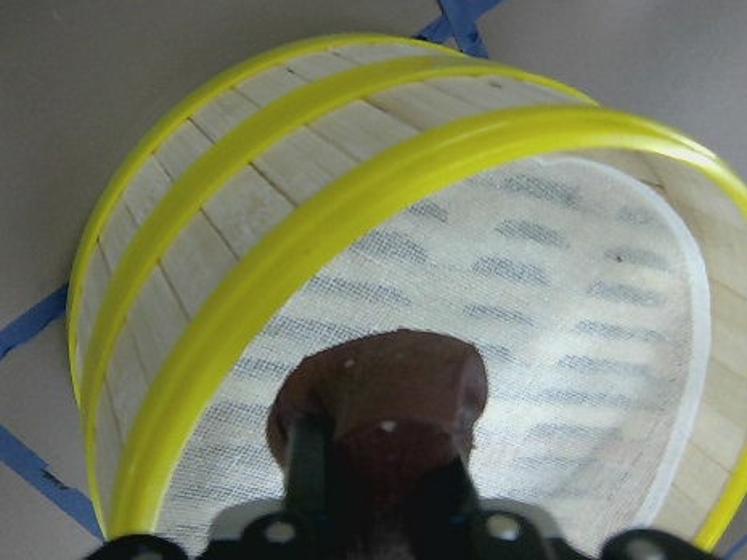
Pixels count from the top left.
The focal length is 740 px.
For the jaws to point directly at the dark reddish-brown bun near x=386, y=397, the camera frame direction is up.
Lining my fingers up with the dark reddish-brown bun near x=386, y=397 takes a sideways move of 2 millimeters right.
